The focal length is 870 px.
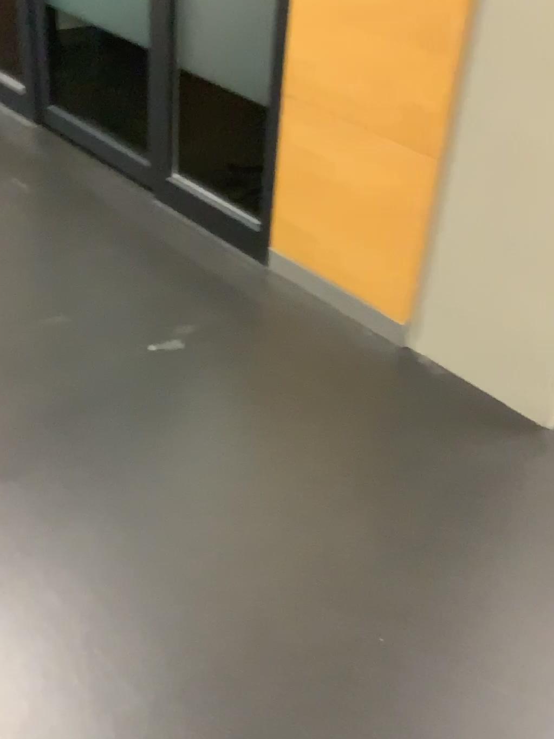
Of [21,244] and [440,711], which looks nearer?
[440,711]

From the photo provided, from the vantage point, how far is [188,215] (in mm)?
3128

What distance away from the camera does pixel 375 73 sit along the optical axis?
233 centimetres

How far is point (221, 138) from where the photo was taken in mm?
3663

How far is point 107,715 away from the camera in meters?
1.50

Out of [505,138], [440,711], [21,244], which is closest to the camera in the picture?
[440,711]

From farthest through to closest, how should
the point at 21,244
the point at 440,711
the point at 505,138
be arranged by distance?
the point at 21,244 > the point at 505,138 > the point at 440,711

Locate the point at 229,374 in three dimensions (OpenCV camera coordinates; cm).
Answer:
(-13, 1, 238)

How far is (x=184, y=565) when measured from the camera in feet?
5.90

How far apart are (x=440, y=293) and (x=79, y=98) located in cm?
230

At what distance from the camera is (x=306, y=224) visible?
2752 millimetres

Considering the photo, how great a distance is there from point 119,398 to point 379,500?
72 centimetres

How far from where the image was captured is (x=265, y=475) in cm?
205

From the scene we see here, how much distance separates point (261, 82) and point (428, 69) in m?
0.73

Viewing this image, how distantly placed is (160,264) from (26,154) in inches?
41.1

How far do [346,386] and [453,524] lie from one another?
55cm

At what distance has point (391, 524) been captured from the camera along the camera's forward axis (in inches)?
76.6

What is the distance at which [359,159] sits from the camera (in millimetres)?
2481

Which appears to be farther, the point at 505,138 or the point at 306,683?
the point at 505,138

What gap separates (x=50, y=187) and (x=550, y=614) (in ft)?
7.79

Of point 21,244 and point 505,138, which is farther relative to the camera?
point 21,244

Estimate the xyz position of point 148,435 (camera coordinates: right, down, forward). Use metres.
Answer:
(-0.31, 0.16, 2.13)

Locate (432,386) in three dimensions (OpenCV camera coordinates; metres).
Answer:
(0.43, 0.05, 2.41)
